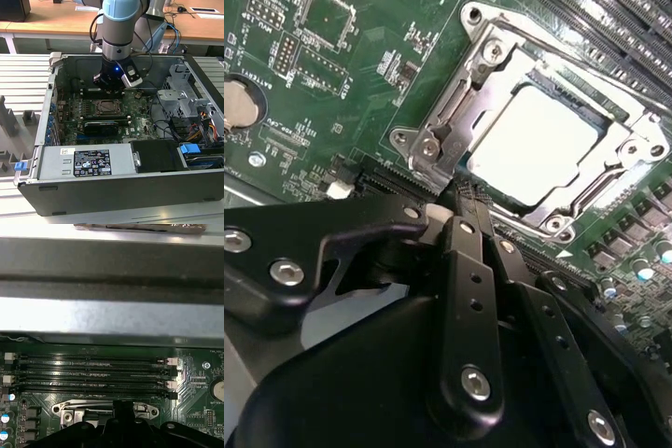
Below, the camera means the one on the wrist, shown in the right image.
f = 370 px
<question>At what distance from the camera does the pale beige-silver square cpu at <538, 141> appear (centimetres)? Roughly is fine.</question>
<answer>15 centimetres</answer>
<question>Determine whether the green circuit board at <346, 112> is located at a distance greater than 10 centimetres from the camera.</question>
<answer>yep</answer>
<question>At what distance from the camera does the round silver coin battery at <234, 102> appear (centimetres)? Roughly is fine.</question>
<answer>15 centimetres</answer>
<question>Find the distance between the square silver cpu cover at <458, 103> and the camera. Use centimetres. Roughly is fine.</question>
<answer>14 centimetres</answer>
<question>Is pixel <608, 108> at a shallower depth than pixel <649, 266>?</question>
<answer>yep</answer>
